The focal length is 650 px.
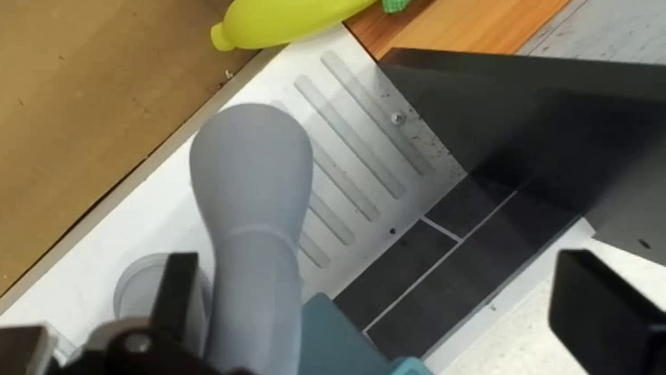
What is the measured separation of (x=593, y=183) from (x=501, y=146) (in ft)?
0.18

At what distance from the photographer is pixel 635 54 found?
0.27m

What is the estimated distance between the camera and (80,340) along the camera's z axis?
1.104 ft

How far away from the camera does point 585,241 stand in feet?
0.90

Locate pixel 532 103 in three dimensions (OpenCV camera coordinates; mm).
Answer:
(62, -26, 212)

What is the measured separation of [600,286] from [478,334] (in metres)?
0.14

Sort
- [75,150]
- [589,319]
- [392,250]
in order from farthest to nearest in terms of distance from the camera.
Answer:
[75,150] > [392,250] > [589,319]

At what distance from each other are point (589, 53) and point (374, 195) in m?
0.12

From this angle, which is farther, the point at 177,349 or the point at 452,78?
the point at 452,78

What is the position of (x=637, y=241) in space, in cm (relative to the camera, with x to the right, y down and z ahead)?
(10.6, 1.9, 23.9)

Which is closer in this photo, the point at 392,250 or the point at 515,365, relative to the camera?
the point at 515,365

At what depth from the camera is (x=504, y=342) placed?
0.29 m

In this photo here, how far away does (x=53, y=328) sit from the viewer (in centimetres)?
33.3

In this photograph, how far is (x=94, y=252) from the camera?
13.11 inches

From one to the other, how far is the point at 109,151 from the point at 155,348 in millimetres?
338

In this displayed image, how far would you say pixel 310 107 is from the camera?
0.34 m

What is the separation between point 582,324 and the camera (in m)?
0.15

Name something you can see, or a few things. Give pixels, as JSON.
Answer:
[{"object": "spout", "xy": [256, 239]}]
